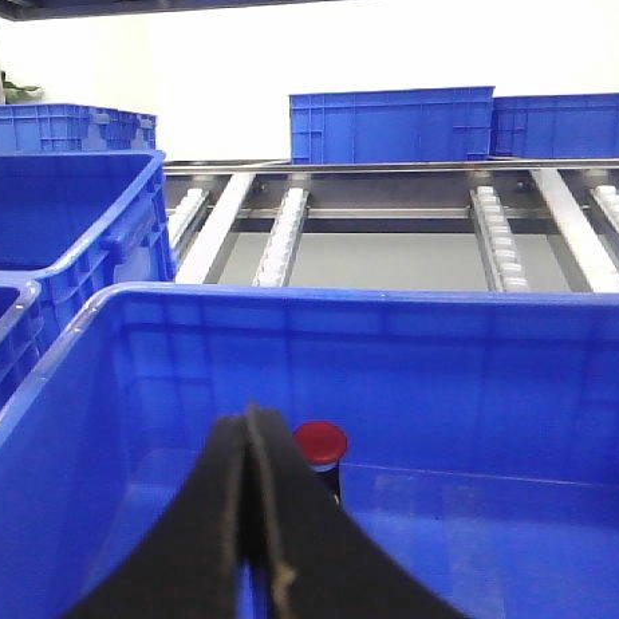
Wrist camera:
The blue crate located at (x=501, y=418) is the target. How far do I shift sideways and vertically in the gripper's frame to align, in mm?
right: 188 mm, then down: 185 mm
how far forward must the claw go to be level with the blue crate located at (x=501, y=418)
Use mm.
306 mm
